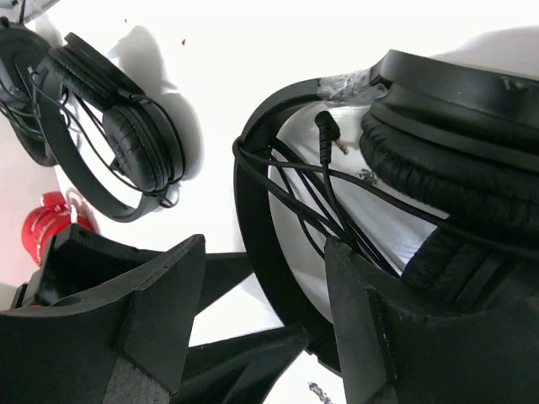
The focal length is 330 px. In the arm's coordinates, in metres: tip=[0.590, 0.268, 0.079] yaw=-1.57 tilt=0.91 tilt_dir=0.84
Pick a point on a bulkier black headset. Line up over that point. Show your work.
Bulkier black headset: at (139, 130)
Going straight down, the gripper lands at: (323, 216)
Error right in the image ≈ -0.126 m
Error up in the image ≈ 0.040 m
Image right, in the arm's axes = (cos(yaw), sin(yaw)) = (cos(-1.57), sin(-1.57)) = (0.001, -1.000)
Image up, in the arm's axes = (-sin(yaw), cos(yaw)) = (1.000, 0.001)
Move = error right × image right + error up × image up = -0.126 × (0.001, -1.000) + 0.040 × (1.000, 0.001) = (0.040, 0.126) m
Goal = tip + move = (0.590, 0.268) + (0.040, 0.126) = (0.630, 0.394) m
Distance to move = √(0.040² + 0.126²) = 0.132 m
Lined up before moving (within 0.02 m)? 0.132 ≥ 0.02, so no
